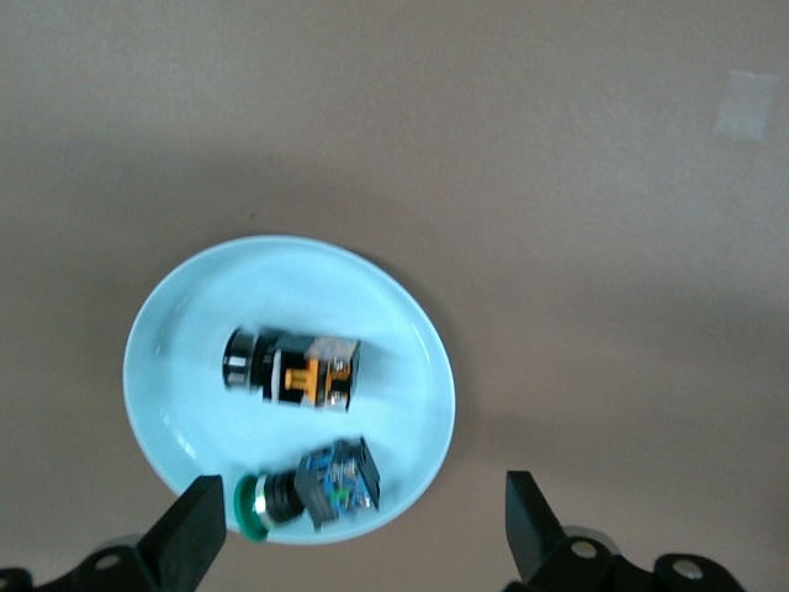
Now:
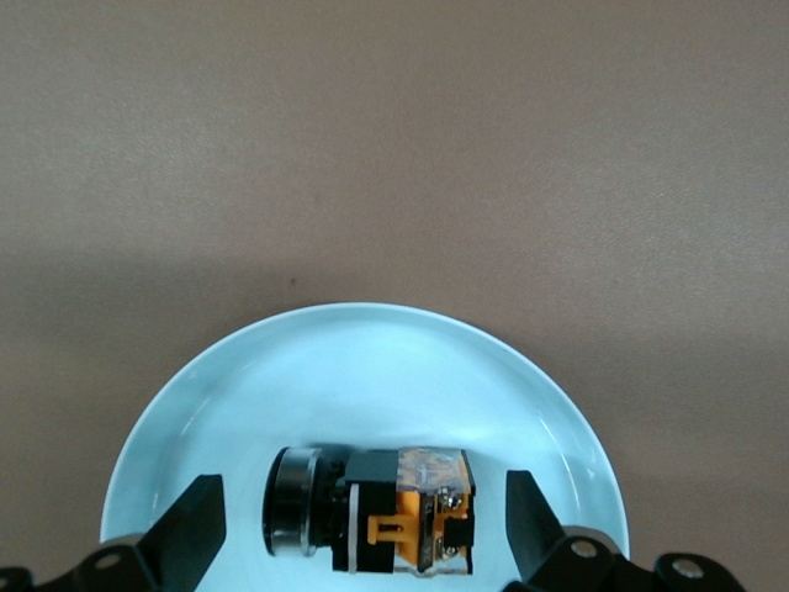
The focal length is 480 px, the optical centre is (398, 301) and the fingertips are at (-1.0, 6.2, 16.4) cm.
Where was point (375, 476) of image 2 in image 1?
[293, 349]
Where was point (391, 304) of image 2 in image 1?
[320, 238]
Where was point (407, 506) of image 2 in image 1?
[311, 368]
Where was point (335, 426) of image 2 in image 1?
[278, 315]
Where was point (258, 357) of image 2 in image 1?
[226, 265]
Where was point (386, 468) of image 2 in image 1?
[302, 345]
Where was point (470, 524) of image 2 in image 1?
[348, 384]
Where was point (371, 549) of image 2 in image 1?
[287, 391]
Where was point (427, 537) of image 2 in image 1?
[321, 387]
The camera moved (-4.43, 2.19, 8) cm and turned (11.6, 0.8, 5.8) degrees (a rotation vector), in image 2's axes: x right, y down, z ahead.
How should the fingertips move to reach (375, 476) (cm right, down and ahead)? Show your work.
Match in image 1: (293, 349)
Lens distortion: small
Corrected for the turn = (293, 349) rotated by (-11.6, -0.8, -5.8) degrees = (292, 462)
Parallax in x = 292 - 375 = -83 px
Pixels from centre = 292 - 398 = -106 px
Depth = (focal length × move right - pixels from centre × move ahead) / parallax = (480 × (-4.43) - (-106) × 8) / (-83) = (-2126.4 - (-848)) / (-83) = -1278.4 / (-83) = 15.4 cm
Right of the camera = (x - centre x) × depth / focal length = (375 - 398) × 15.4 / 480 = -0.7 cm
Down from the camera = (y - centre y) × depth / focal length = (476 - 301) × 15.4 / 480 = 5.6 cm
Offset = (right, down, depth) - fingertips = (-0.7, 5.6, 15.4) - (-1.0, 6.2, 16.4) = (0.3, -0.6, -1.0) cm
Between the fingers? yes
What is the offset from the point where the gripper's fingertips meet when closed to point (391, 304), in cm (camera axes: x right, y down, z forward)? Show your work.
Match in image 1: (320, 238)
Lens distortion: small
Corrected for the turn = (320, 238) rotated by (-11.6, -0.8, -5.8) degrees = (312, 344)
Parallax in x = 312 - 391 = -79 px
Pixels from centre = 312 - 398 = -86 px
Depth = (focal length × move right - pixels from centre × move ahead) / parallax = (480 × (-4.43) - (-86) × 8) / (-79) = (-2126.4 - (-688)) / (-79) = -1438.4 / (-79) = 18.2 cm
Right of the camera = (x - centre x) × depth / focal length = (391 - 398) × 18.2 / 480 = -0.3 cm
Down from the camera = (y - centre y) × depth / focal length = (304 - 301) × 18.2 / 480 = 0.1 cm
Offset = (right, down, depth) - fingertips = (-0.3, 0.1, 18.2) - (-1.0, 6.2, 16.4) = (0.7, -6.1, 1.8) cm
Between the fingers? no
